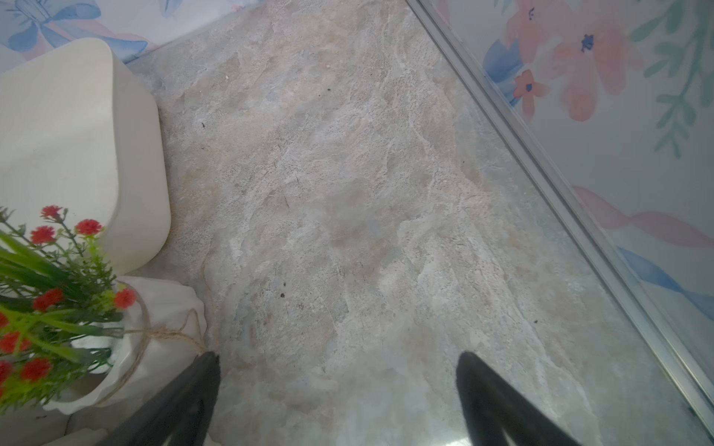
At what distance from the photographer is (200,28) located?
420 mm

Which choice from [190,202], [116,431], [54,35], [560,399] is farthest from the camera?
[54,35]

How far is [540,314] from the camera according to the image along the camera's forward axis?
23.7 cm

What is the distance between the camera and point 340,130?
0.321 metres

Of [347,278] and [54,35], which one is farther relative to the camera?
[54,35]

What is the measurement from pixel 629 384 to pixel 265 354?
32.7cm

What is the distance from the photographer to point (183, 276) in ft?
0.959

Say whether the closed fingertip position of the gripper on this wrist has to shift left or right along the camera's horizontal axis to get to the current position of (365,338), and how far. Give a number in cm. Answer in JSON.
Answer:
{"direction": "right", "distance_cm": 2.3}

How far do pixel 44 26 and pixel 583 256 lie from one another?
2.471ft

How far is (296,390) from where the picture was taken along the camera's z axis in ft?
0.807

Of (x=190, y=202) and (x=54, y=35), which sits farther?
(x=54, y=35)

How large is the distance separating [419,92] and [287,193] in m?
0.208

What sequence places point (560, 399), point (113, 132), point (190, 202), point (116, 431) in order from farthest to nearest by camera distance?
1. point (190, 202)
2. point (113, 132)
3. point (560, 399)
4. point (116, 431)

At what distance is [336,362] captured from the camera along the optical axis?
24.9 cm

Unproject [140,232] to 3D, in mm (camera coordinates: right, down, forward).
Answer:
(-211, 8, 262)

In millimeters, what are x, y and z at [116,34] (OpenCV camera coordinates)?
(-364, -285, 404)

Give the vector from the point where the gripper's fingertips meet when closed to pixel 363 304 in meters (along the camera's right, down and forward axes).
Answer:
(0.021, 0.028, 0.165)

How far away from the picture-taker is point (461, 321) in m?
0.244

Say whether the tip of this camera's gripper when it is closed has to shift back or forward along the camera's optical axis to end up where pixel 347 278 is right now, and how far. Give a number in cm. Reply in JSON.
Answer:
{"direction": "forward", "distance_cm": 17.4}

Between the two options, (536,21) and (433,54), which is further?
(433,54)

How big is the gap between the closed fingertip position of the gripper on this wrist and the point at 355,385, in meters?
0.175

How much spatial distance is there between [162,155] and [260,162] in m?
0.136

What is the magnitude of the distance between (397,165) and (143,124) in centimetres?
31.5

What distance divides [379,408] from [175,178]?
1.146 feet

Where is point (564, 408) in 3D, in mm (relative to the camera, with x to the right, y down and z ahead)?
(192, 148, 215)

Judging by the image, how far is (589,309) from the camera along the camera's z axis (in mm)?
233

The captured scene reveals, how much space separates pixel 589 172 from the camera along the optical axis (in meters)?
0.275
